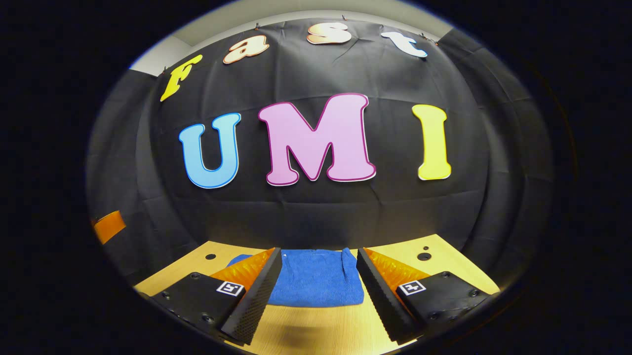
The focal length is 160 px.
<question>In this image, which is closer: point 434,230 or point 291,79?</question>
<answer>Between point 434,230 and point 291,79, the lens is nearest to point 291,79.</answer>
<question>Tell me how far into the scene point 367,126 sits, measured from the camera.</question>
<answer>Seen from the camera, point 367,126 lies at a depth of 43.5 cm.</answer>
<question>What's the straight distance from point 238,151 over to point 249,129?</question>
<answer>The segment joining point 238,151 and point 249,129 has a length of 9.4 cm.</answer>
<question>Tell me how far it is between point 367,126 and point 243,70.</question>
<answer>The distance of point 367,126 from point 243,70 is about 55.9 cm.</answer>
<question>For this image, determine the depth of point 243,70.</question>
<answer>Along the camera's viewing axis, point 243,70 is 43.8 cm out.</answer>
